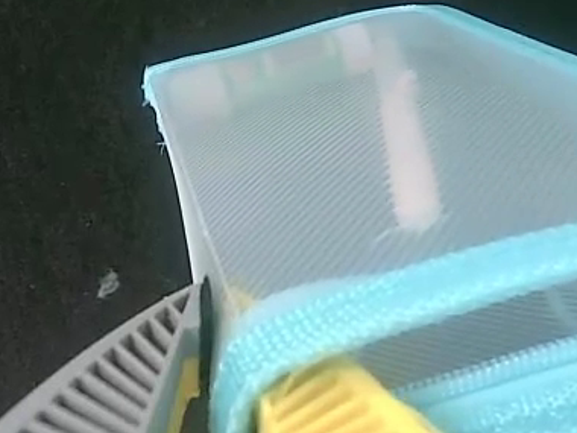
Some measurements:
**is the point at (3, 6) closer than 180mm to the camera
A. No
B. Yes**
A.

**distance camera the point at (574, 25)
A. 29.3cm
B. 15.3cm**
A.

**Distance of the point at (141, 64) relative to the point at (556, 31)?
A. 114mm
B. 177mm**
B.

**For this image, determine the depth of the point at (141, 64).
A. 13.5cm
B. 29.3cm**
B.

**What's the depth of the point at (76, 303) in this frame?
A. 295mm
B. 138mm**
A.

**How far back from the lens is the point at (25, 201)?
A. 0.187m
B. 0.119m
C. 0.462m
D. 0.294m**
D.

